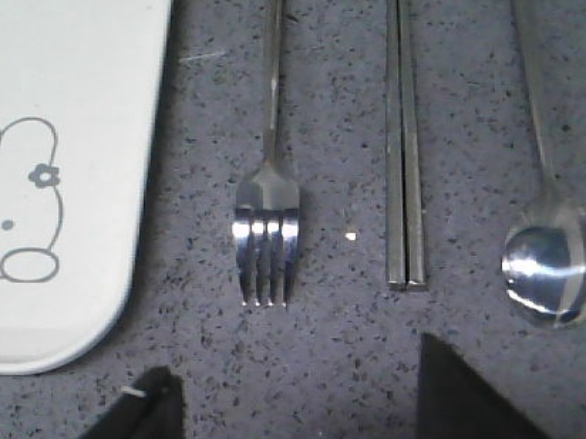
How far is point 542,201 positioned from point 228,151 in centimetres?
12.3

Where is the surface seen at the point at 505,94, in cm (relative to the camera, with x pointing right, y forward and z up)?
(8.9, 29.4, 5.2)

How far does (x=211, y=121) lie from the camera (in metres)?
0.285

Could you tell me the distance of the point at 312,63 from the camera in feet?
0.983

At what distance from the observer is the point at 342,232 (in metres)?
0.263

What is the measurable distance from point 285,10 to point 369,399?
176 millimetres

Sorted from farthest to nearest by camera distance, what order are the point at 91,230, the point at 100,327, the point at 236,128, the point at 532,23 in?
1. the point at 532,23
2. the point at 236,128
3. the point at 91,230
4. the point at 100,327

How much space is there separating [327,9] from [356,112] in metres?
0.057

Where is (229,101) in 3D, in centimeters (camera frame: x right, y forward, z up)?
(-2.6, 29.0, 4.9)

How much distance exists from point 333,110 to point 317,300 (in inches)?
3.31

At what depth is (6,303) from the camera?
0.805 feet

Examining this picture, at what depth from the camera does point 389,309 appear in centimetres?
24.9

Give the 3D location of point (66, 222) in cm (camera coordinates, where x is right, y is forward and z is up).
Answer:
(-8.4, 26.0, -0.1)

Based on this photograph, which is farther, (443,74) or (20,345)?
(443,74)

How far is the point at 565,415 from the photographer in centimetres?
23.2

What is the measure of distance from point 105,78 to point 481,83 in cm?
15.7

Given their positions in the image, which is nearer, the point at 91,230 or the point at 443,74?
the point at 91,230

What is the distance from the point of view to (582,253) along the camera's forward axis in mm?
258

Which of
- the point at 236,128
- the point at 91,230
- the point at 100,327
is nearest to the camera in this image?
the point at 100,327

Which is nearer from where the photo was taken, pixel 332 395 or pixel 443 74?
pixel 332 395

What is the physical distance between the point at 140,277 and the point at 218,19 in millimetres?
126

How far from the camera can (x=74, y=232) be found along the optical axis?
0.258m

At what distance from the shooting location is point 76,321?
0.242 meters
